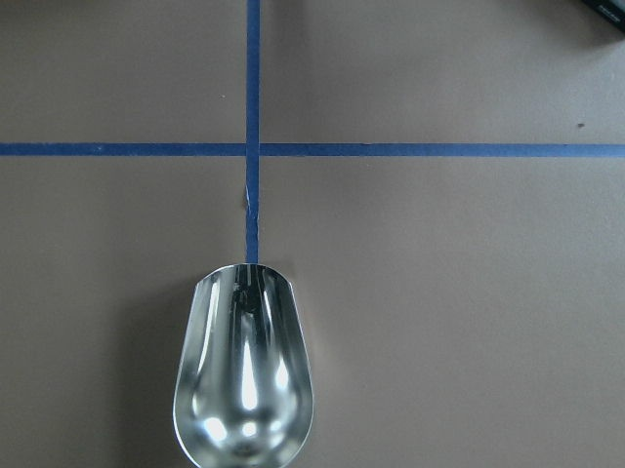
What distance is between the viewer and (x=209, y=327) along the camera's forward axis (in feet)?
1.085

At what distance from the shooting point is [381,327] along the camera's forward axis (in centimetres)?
35.5

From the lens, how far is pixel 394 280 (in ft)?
1.164

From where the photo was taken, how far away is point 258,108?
0.353 meters

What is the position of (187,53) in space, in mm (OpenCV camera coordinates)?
(-99, -140, 352)

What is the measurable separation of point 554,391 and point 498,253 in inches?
4.64

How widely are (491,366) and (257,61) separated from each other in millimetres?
302

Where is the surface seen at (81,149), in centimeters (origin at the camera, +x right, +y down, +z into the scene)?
(-18.0, -6.5, 35.1)

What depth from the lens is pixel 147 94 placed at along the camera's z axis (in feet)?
1.154

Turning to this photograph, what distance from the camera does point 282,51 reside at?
35.3 cm

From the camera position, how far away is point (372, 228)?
355 mm

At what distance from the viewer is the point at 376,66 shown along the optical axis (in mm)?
354

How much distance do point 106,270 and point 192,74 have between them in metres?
0.167

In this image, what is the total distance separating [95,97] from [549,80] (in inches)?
14.04

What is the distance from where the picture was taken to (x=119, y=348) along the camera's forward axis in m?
0.351

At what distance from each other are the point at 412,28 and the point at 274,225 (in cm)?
18.9

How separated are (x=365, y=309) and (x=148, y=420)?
7.48 inches

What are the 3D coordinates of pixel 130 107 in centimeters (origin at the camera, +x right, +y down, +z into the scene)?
(-14.3, -9.7, 35.1)
